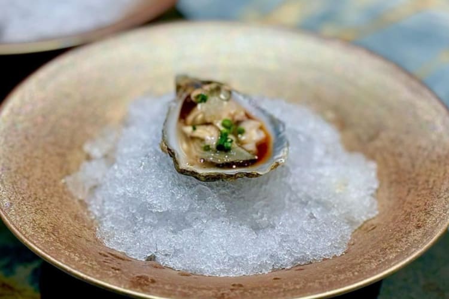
the oyster at (220, 133)_width: 2.1 inches.
